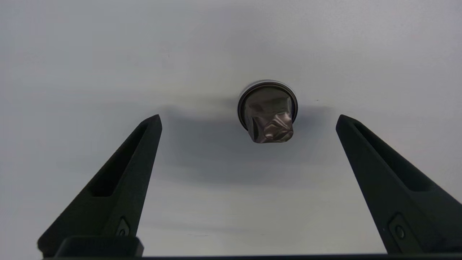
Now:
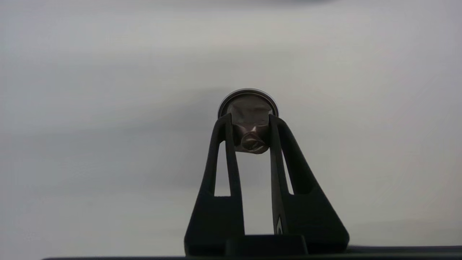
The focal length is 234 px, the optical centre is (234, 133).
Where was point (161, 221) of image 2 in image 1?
[198, 199]
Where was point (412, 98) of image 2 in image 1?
out of view
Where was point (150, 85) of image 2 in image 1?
[210, 9]
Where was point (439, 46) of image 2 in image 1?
out of view
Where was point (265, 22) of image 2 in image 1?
out of view
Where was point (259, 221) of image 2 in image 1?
[320, 214]
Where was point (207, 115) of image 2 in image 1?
[286, 67]
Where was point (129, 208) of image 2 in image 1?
[160, 179]
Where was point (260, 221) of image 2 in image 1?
[322, 215]
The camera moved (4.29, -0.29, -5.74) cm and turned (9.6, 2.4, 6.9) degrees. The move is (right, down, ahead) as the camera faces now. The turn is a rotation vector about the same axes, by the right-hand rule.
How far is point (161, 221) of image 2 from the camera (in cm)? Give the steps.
Same point in image 1: (198, 199)
Lens distortion: small
With the camera's turn undone = (198, 199) rotated by (-9.6, -2.4, -6.9) degrees = (196, 249)
Disparity in x = 196 − 161 = 35 px
Pixels from centre = 196 − 234 = -38 px
Depth = (focal length × move right − pixels from centre × move ahead) ÷ disparity = (234 × 4.29 − (-38) × (-5.74)) ÷ 35 = (1003.86 − 218.12) ÷ 35 = 785.74 ÷ 35 = 22.4 cm
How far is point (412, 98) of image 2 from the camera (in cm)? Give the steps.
Same point in image 1: out of view, so can't triangulate
Estimated depth ≈ 20.1 cm
